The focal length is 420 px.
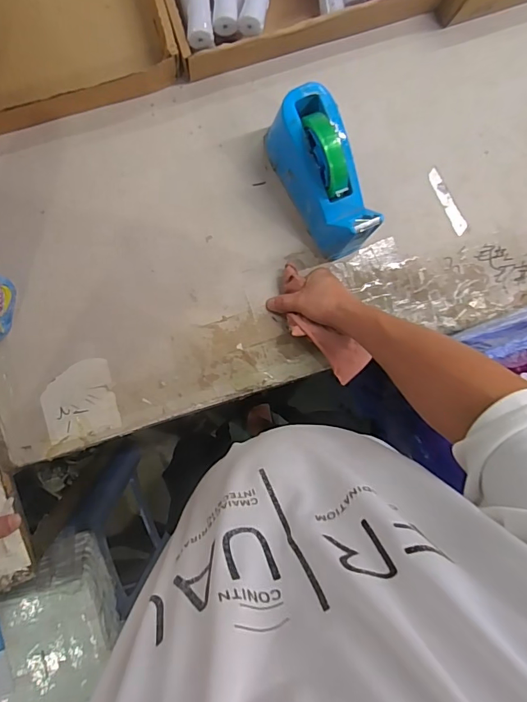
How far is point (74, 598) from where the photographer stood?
736mm

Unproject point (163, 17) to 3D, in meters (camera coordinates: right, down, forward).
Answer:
(-0.132, -0.438, 0.487)

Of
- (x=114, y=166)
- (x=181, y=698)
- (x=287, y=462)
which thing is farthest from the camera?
(x=114, y=166)

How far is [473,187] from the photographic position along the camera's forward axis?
1.998ft

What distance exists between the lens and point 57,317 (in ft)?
1.79

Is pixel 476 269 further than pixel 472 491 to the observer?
Yes

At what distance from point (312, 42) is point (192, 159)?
0.23 metres

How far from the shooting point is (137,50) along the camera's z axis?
0.53m

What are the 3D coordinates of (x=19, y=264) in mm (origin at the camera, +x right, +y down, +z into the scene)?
(-337, -121, 529)

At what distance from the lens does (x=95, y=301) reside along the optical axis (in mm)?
557

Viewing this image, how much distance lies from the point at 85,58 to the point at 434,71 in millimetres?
505

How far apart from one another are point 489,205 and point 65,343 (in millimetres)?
627

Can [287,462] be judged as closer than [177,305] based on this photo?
Yes

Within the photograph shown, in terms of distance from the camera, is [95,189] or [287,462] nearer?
[287,462]

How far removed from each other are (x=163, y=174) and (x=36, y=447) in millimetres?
412

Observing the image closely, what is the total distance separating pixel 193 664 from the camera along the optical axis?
9.45 inches

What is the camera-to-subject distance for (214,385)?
1.875 feet

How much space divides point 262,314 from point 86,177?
31.3 centimetres

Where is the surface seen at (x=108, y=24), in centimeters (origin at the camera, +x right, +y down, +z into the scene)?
(-22.1, -46.4, 52.1)

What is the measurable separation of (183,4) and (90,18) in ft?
0.45

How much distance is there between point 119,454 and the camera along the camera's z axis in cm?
111.3

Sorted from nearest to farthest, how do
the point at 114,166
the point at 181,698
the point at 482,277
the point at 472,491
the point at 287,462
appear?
the point at 181,698
the point at 472,491
the point at 287,462
the point at 114,166
the point at 482,277

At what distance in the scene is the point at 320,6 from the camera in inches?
21.39
